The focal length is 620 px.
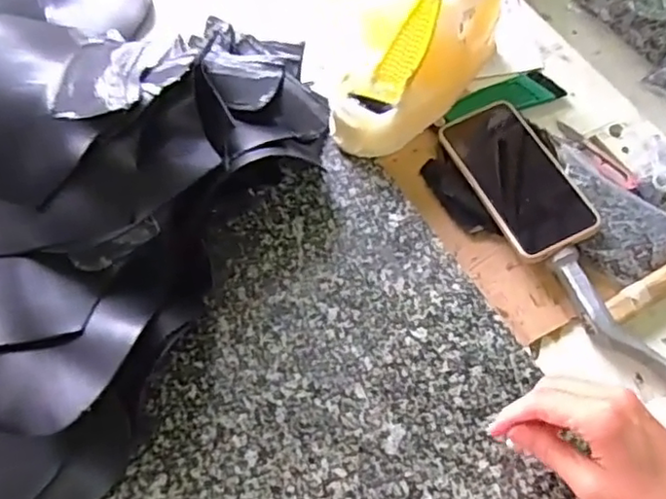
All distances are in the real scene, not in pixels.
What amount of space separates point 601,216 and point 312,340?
26.7 centimetres

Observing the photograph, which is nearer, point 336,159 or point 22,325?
point 22,325

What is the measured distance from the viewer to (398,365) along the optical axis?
48.2cm

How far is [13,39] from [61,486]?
1.128 feet

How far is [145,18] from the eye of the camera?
76.7 centimetres

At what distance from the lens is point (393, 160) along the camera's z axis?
597 mm

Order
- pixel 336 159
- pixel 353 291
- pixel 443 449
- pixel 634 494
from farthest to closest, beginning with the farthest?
pixel 336 159, pixel 353 291, pixel 443 449, pixel 634 494

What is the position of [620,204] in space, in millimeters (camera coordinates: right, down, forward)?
(254, -39, 520)

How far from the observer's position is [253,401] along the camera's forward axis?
484mm

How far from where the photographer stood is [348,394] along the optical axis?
476 mm

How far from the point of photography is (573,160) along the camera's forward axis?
55.8cm

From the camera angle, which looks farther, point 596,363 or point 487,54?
point 487,54

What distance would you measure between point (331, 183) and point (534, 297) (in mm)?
207

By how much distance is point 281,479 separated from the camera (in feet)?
1.490

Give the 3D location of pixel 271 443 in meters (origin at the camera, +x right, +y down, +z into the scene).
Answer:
(-0.043, 0.142, 0.467)

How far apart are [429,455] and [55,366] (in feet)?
0.863

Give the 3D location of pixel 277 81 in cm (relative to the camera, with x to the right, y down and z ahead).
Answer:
(-4.8, -15.4, 57.6)

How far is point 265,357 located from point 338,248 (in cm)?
11.0

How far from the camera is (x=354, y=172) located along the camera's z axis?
1.883ft

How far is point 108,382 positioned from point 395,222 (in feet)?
0.843

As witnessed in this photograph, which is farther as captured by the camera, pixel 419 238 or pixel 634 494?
pixel 419 238

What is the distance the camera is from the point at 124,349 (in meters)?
0.439

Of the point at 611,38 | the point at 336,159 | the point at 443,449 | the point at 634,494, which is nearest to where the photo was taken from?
the point at 634,494
